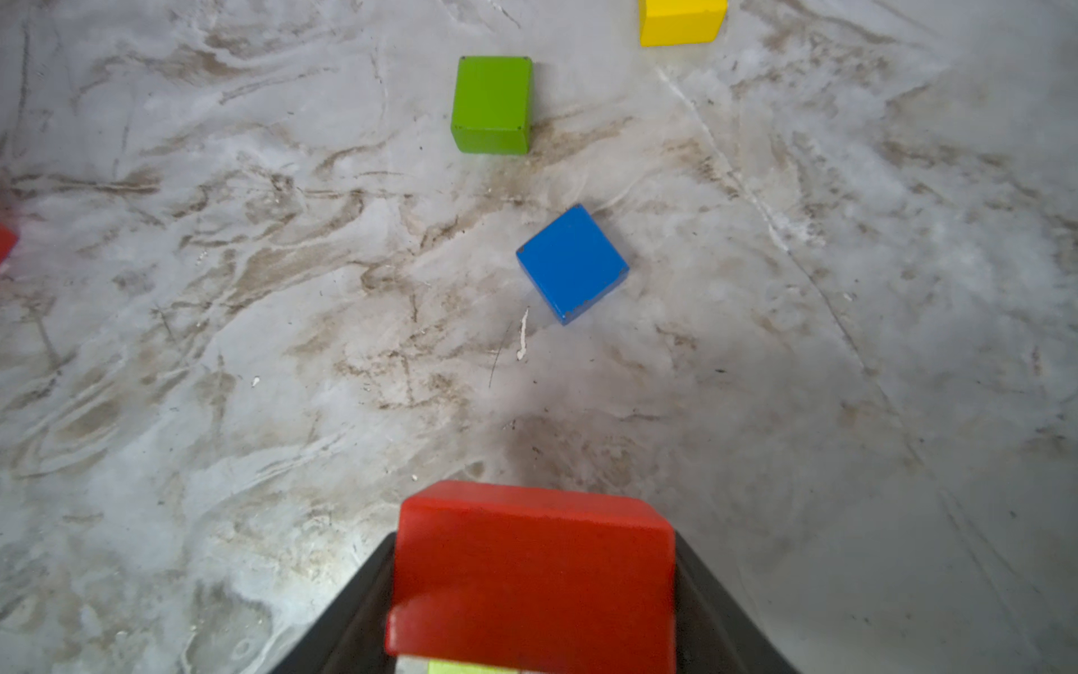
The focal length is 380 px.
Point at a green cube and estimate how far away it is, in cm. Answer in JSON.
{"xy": [493, 105], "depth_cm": 14.6}
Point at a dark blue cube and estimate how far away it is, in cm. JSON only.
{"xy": [571, 263], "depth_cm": 13.4}
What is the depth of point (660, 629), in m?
0.07
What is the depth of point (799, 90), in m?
0.15
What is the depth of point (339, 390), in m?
0.15
